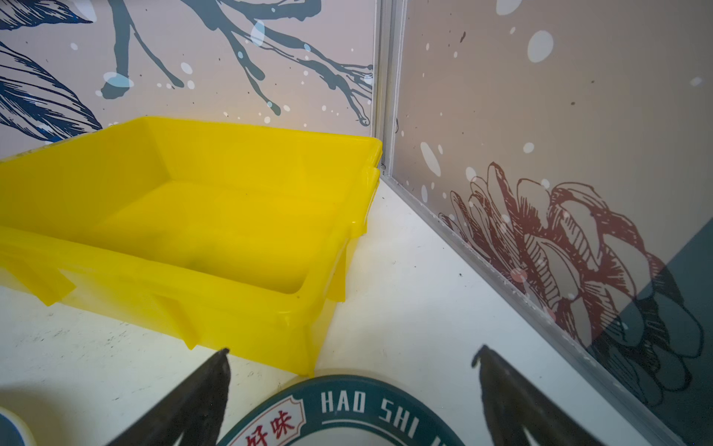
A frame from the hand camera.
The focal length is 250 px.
> left or right to line up w/ the bin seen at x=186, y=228?
Left
> would 40 cm of forward travel leave the gripper short of the bin
No
